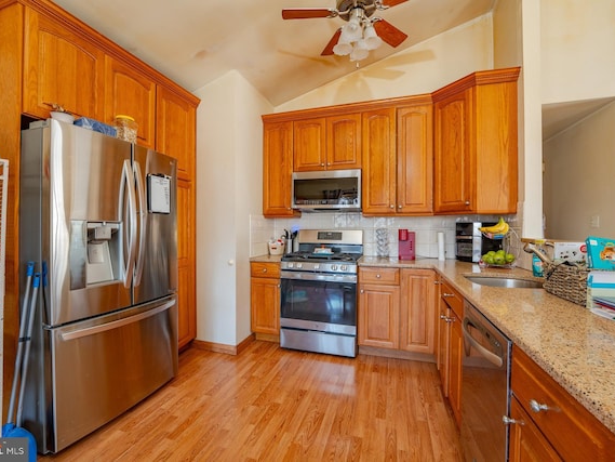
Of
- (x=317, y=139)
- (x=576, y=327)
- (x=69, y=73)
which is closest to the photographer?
(x=576, y=327)

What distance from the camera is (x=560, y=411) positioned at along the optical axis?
688 mm

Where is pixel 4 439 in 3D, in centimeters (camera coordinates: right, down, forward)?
(-141, 97, 133)

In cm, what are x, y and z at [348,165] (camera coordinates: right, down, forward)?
(42, -69, 309)

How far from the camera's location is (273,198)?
3.29 metres

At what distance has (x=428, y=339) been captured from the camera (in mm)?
2589

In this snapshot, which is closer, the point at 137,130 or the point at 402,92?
the point at 137,130

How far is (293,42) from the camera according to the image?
2.62 m

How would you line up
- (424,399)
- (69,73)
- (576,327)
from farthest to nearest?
(424,399), (69,73), (576,327)

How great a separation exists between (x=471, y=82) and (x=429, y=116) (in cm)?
45

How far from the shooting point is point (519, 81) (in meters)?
2.35

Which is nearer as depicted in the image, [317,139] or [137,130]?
[137,130]

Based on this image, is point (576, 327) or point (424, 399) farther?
point (424, 399)

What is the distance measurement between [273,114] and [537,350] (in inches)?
123

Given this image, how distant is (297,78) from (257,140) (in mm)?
787

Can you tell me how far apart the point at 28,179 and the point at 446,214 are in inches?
120

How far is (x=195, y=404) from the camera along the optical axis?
1.99 metres

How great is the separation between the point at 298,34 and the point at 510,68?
5.69 feet

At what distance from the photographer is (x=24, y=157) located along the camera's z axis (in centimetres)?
148

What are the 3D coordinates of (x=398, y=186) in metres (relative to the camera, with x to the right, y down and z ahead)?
(0.90, -0.44, 2.97)

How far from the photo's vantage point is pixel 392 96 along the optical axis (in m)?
3.25

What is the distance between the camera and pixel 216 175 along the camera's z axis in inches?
111

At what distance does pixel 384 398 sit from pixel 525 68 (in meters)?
2.65
